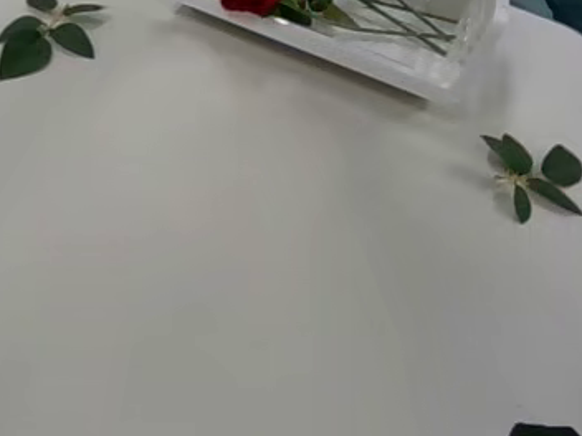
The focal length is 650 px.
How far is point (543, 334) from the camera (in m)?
0.494
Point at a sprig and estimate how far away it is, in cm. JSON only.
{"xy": [27, 45], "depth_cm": 63.8}
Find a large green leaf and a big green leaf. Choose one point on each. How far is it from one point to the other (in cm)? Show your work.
Large green leaf: at (559, 165), depth: about 66.4 cm
Big green leaf: at (71, 37), depth: about 66.8 cm
Offset in the image plane: about 51.9 cm
Depth offset = 66.8 - 66.4 = 0.4 cm
Distance = sqrt(offset in the image plane^2 + depth offset^2) = sqrt(51.9^2 + 0.4^2) = 51.9 cm
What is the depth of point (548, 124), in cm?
73.9
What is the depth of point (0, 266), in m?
0.443
